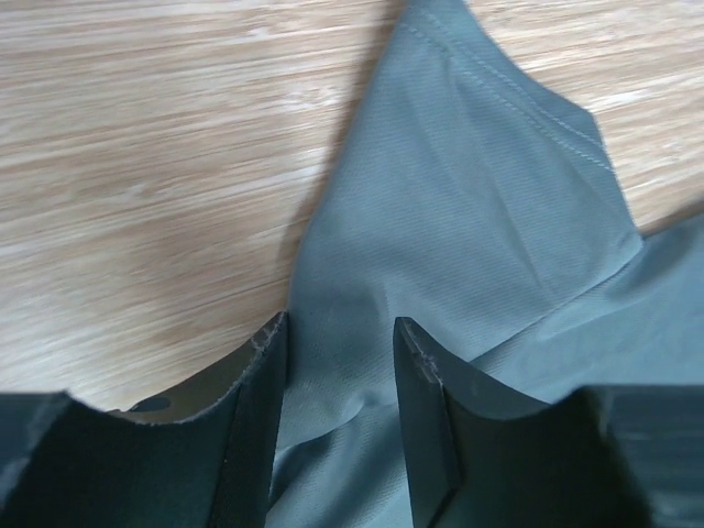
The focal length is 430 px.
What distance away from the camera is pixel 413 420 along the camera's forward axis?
0.320 feet

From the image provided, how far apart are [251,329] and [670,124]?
222mm

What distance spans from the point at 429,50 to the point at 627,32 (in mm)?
107

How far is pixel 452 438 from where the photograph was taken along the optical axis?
64 millimetres

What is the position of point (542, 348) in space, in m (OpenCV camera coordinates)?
(0.090, 0.039, 0.205)

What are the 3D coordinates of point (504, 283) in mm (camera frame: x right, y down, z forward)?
(62, 7, 178)

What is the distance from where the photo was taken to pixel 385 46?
0.14 m

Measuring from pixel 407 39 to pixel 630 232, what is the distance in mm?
142

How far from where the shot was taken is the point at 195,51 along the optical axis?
12.2cm

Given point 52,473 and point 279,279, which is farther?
point 279,279

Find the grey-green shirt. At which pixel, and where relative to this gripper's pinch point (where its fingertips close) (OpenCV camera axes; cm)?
[462,198], offset (4.5, -4.4, 1.4)

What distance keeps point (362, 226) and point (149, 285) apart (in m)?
0.07

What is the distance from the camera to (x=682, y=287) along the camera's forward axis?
9.28 inches

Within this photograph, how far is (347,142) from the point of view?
14.4 cm

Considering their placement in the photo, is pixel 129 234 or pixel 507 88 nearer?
pixel 129 234

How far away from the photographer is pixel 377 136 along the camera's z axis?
0.14m

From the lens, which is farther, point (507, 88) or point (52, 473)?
point (507, 88)

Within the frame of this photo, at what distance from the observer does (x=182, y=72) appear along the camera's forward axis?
122mm
